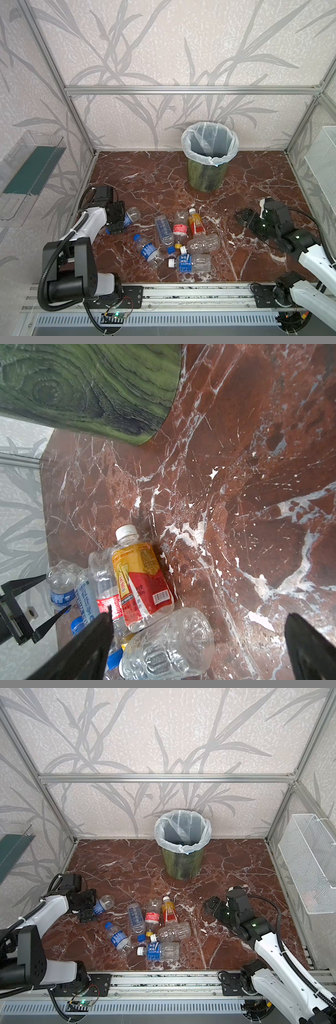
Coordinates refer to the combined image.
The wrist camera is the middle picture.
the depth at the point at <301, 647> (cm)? ~7.1 centimetres.
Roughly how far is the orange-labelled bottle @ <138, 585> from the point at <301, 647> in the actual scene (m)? ~0.203 metres.
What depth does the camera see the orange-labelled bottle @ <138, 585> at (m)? ~0.249 metres.
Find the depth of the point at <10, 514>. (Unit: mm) ~767 millimetres.
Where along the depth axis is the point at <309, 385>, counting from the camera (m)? ~0.150 metres.
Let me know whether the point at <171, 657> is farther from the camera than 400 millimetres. No.
